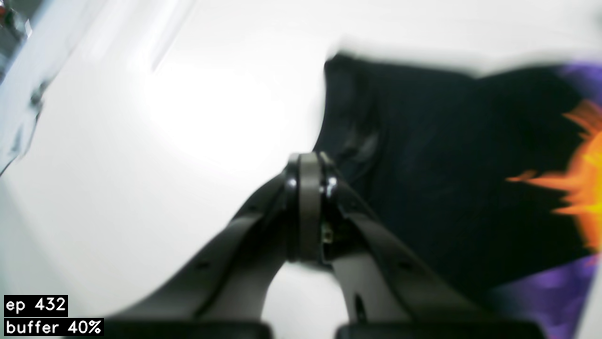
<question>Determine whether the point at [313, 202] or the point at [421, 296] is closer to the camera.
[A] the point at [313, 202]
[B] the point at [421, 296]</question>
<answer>[B] the point at [421, 296]</answer>
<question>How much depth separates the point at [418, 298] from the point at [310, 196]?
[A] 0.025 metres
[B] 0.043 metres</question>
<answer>[B] 0.043 metres</answer>
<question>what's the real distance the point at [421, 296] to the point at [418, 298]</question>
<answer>0.001 metres.</answer>
